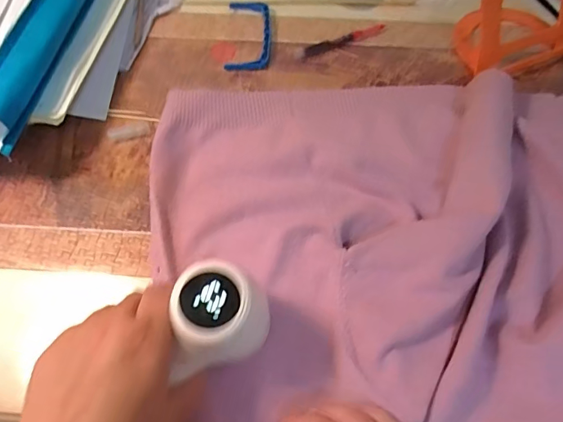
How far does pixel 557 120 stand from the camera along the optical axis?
1.426ft

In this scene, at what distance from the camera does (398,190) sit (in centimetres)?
38.5

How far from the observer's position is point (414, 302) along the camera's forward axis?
0.33m

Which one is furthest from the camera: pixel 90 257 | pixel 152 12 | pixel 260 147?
pixel 152 12

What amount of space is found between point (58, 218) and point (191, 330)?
207 mm

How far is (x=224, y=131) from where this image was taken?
0.43 meters

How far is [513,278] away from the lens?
351mm

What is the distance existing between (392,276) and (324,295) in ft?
0.18

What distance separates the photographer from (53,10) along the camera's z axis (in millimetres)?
408

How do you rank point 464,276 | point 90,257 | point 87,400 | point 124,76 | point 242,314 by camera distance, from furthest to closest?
point 124,76
point 90,257
point 464,276
point 242,314
point 87,400

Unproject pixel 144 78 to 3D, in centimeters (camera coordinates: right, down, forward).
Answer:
(-15.0, -14.5, 48.1)

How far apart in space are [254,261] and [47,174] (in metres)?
0.22

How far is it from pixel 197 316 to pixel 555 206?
320mm

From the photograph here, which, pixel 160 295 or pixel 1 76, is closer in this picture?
pixel 160 295

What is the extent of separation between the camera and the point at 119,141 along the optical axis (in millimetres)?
435

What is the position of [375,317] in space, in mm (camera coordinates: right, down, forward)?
(70, 79, 327)

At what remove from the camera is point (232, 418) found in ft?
1.01

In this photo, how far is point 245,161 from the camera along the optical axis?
0.42m

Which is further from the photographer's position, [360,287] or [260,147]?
[260,147]

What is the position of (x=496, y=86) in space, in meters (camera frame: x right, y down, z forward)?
(0.204, -0.117, 0.417)

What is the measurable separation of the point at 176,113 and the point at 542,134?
0.35 m

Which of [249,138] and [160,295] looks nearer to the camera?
[160,295]

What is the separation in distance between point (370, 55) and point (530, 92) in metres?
0.17
